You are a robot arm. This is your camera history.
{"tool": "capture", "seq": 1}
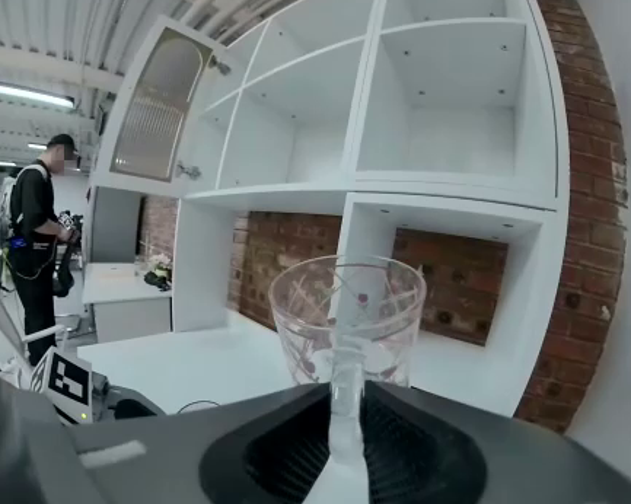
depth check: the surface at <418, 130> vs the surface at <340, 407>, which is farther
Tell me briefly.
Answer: The surface at <418, 130> is further.
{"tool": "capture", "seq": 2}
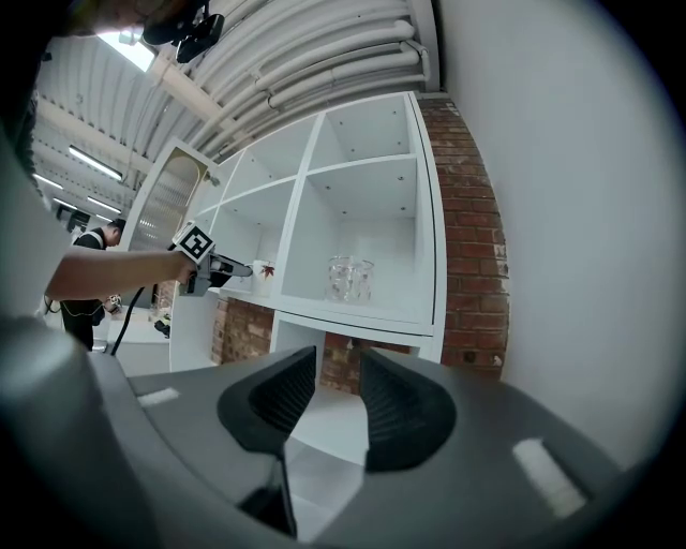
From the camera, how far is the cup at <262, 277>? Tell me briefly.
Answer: The camera is 0.402 metres from the cup at <262, 277>.
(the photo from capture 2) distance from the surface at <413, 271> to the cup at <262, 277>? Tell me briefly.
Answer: Looks like 0.419 metres.
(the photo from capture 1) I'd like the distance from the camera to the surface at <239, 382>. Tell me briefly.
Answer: 0.570 metres, roughly.
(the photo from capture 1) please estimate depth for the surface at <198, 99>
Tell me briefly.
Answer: Looks like 0.724 metres.
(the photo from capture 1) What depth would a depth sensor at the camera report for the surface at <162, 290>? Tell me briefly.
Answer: Somewhere near 1.335 metres.
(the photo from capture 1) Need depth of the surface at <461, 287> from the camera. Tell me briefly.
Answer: Maybe 0.481 metres.
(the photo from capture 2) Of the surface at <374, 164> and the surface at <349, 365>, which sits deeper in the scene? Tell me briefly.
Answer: The surface at <349, 365> is further away.
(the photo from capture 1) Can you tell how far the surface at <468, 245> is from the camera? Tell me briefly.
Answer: I'd say 0.477 metres.
